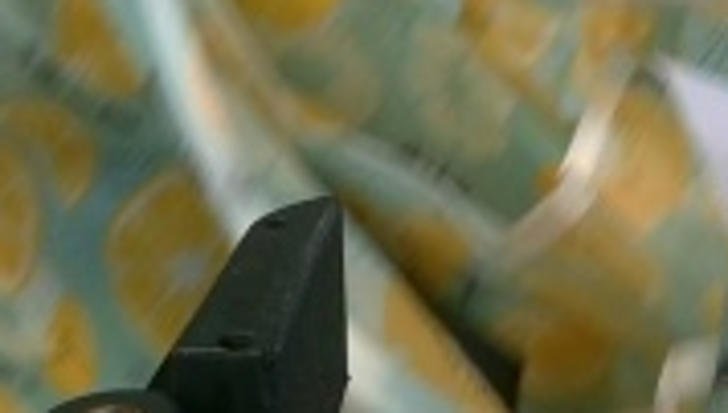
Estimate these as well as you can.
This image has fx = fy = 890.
Where along the depth axis is the spot at column 47, row 320, counting from the camera?

Around 241 millimeters

Q: distance between the spot at column 47, row 333 and the spot at column 51, row 378?

Around 12 millimeters

The spot at column 51, row 378 — depth?

Around 236 millimeters

Say which is more distant from the camera: the spot at column 239, row 394 or the spot at column 47, row 333.

The spot at column 47, row 333

Say the depth of the spot at column 79, row 296.

Around 240 millimeters

